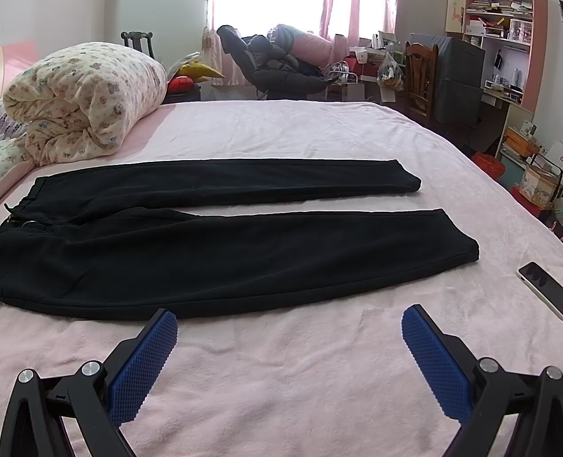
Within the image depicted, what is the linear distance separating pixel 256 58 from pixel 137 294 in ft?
5.333

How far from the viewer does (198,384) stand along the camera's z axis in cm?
22.3

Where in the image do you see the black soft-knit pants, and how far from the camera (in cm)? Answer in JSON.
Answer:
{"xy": [202, 262], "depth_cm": 35.2}

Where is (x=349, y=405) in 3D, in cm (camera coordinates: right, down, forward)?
(6.1, 16.3, 20.6)

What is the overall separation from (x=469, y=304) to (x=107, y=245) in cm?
52.8

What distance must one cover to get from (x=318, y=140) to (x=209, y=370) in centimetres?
69.4

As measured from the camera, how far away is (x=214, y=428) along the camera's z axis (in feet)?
0.611

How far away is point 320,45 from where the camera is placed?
151.4cm

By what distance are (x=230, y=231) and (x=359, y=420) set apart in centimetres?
30.3

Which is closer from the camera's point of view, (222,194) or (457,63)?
(222,194)

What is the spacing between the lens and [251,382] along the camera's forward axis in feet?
0.753

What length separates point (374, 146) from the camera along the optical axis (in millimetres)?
772

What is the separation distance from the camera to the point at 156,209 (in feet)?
1.390

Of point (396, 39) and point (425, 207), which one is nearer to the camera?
point (425, 207)

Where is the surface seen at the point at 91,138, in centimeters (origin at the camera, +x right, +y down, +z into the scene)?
(-58.2, -27.5, 64.9)

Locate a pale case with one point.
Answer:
(548, 290)

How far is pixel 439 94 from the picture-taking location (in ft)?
4.925

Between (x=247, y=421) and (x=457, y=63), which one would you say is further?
(x=457, y=63)

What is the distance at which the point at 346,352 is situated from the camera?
25.4 centimetres
